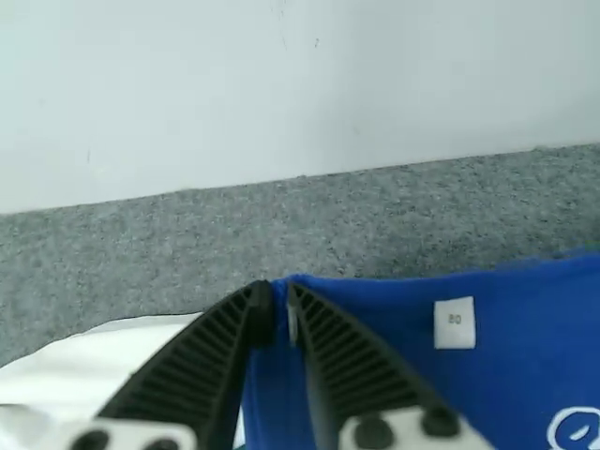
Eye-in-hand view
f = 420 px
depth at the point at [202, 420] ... 3.1 in.
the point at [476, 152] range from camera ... 15.0 in.
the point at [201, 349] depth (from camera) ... 3.9 in.
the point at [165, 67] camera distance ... 11.6 in.
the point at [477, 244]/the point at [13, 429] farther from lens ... The point at [477, 244].
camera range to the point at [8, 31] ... 10.4 in.
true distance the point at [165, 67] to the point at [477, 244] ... 10.4 in.
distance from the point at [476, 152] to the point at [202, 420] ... 14.4 in.
